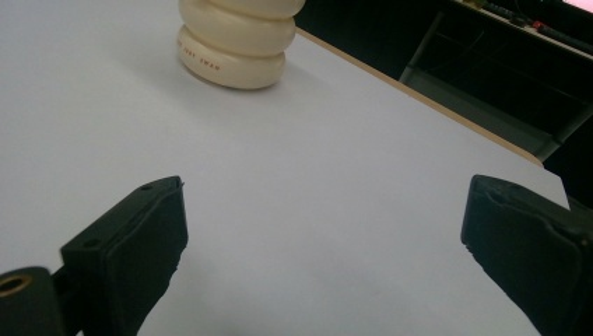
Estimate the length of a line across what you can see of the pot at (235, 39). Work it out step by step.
Actual size ≈ 9.4 cm
Edge pixels: (179, 44), (288, 44)
Size in pixels = 288 - 179 = 109 px
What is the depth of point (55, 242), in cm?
13.3
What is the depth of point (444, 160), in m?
0.30
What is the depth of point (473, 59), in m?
1.51
